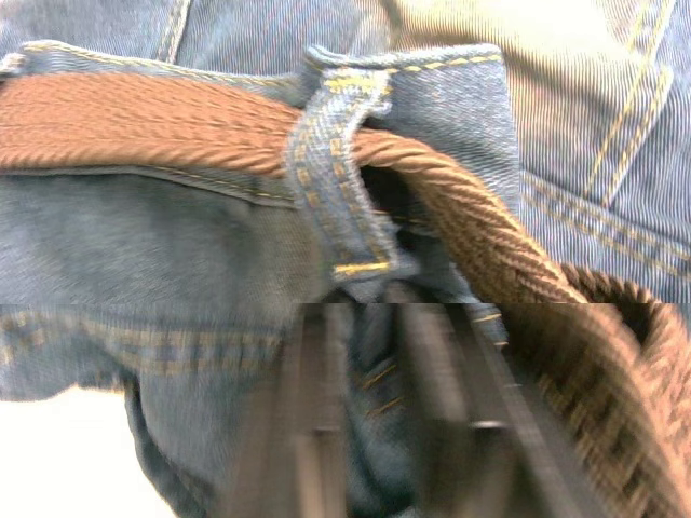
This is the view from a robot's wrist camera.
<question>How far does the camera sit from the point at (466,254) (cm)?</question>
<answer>8.2 cm</answer>
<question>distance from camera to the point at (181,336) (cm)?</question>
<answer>11.7 cm</answer>
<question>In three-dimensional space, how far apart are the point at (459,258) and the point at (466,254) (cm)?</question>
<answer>0.3 cm</answer>
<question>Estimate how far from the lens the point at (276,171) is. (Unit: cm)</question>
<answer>8.2 cm</answer>
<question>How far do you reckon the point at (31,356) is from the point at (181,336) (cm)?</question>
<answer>4.9 cm</answer>
